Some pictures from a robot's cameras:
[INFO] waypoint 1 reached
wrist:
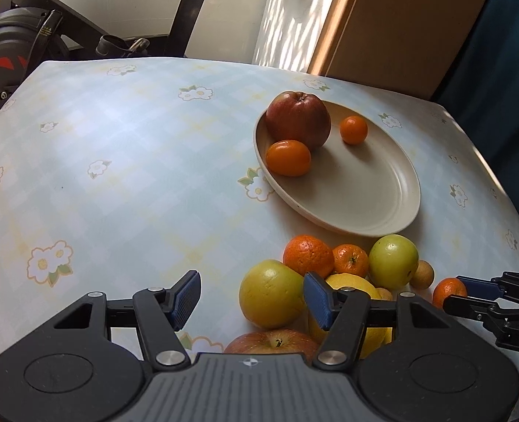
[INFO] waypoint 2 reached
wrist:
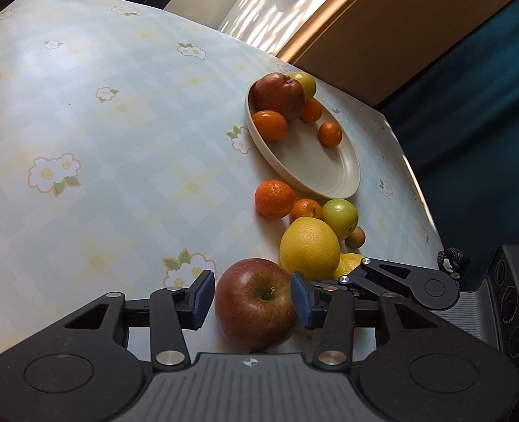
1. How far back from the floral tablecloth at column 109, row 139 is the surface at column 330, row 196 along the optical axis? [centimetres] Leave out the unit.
10.4
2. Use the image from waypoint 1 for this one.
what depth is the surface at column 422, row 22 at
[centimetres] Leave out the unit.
37.5
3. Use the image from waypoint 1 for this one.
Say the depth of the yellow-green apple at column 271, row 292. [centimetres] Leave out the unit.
16.0
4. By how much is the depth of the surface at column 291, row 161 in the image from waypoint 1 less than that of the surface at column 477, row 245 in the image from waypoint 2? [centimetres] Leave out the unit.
29.3
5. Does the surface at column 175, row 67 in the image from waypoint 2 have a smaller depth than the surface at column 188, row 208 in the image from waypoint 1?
no
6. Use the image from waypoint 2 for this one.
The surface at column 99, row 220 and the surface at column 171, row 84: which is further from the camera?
surface at column 171, row 84
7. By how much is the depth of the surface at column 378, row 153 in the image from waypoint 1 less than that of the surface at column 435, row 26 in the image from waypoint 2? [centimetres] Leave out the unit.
11.2
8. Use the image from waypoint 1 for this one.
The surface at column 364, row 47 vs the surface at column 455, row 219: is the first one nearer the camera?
no
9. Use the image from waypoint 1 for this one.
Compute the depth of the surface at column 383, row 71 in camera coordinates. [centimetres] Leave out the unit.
48.1
